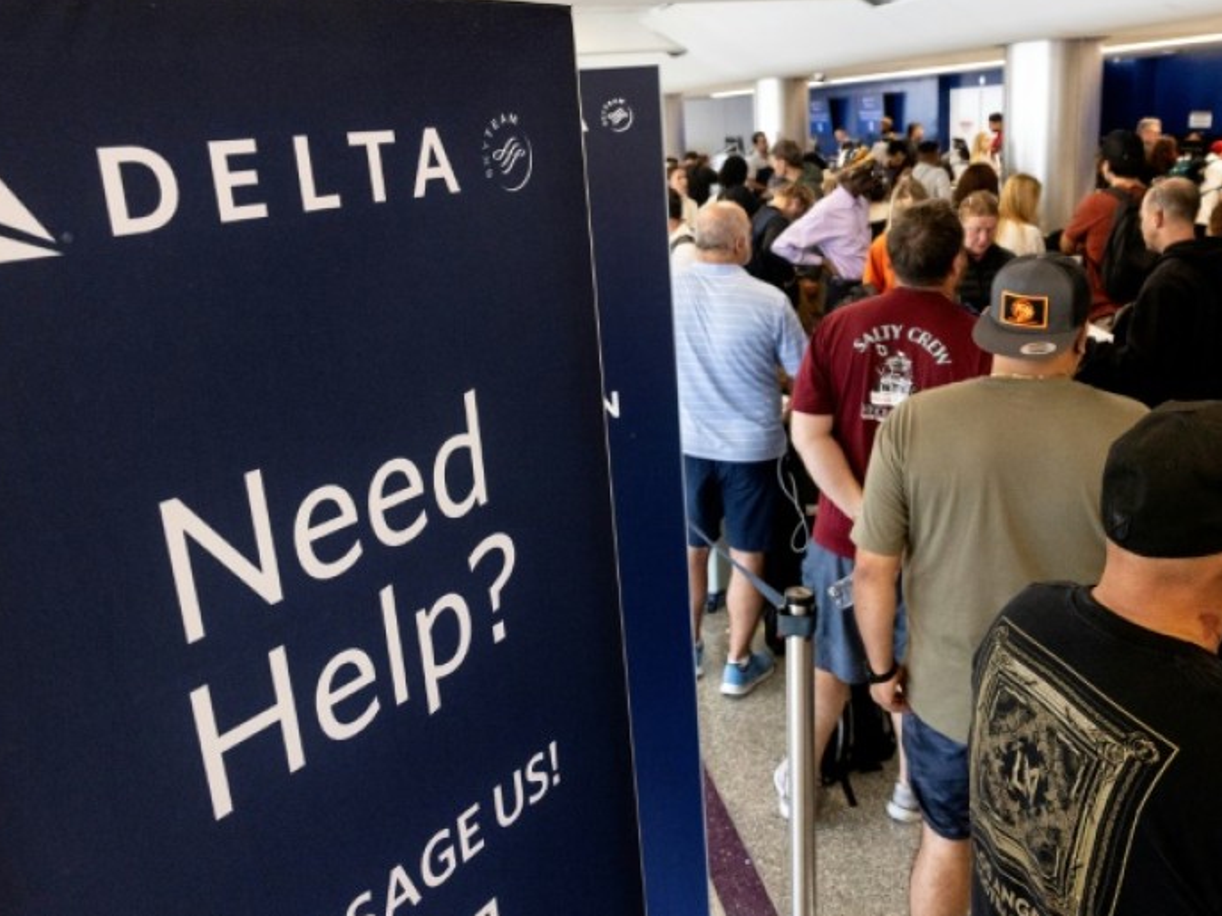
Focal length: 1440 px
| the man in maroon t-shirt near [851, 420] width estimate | 51 cm |
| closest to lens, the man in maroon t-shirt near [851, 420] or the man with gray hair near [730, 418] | the man in maroon t-shirt |
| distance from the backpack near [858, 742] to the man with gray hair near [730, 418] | 107 cm |
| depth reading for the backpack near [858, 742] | 438 cm |
